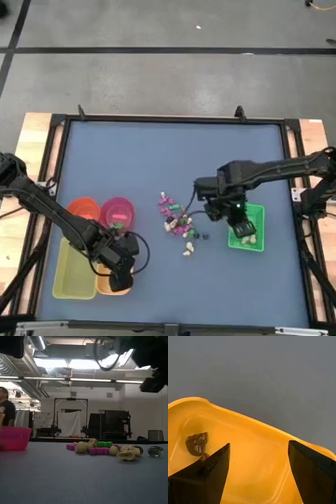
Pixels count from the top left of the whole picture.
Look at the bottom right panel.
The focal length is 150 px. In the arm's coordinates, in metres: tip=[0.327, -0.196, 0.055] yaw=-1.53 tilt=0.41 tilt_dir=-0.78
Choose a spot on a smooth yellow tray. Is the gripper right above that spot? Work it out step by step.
Smooth yellow tray: pixel (245, 436)
Spot straight below the gripper: (235, 435)
Error right in the image: about 0.011 m
Error up in the image: about 0.000 m
Image right, in the arm's axes = (cos(yaw), sin(yaw)) = (cos(-1.53), sin(-1.53)) = (0.041, -0.999)
Image up, in the arm's axes = (-sin(yaw), cos(yaw)) = (0.999, 0.041)
Move = error right * image right + error up * image up = 0.011 * (0.041, -0.999) + 0.000 * (0.999, 0.041) = (0.000, -0.011) m
Target = tip + move = (0.327, -0.196) + (0.000, -0.011) = (0.327, -0.207) m
Length of the move = sqrt(0.000^2 + (-0.011)^2) = 0.011 m
Lined up (within 0.02 m)? 0.011 < 0.02, so yes
